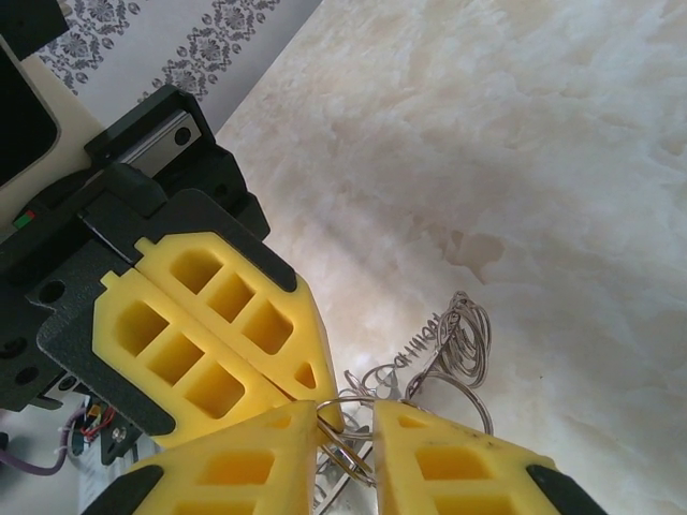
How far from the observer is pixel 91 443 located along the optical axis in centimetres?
43.7

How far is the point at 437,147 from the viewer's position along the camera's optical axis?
0.316 m

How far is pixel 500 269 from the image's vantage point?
0.236 meters

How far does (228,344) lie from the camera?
102mm

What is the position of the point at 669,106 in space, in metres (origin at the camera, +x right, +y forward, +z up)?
(0.169, 0.217, 0.081)

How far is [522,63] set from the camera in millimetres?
300

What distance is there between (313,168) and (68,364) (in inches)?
13.39

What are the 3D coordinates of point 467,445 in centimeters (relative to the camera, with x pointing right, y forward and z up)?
(2.1, 7.0, -3.1)

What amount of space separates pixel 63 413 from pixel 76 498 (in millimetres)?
149

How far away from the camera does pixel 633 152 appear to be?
0.218 meters

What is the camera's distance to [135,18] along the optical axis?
1.892 feet

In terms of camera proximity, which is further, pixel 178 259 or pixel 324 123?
pixel 324 123

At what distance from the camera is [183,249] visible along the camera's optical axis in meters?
0.108

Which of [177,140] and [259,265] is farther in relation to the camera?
[177,140]

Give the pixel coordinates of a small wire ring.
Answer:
[347,456]

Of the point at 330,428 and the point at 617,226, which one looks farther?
the point at 617,226

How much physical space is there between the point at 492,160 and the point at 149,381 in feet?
0.812

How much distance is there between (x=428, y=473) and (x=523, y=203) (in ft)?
0.684
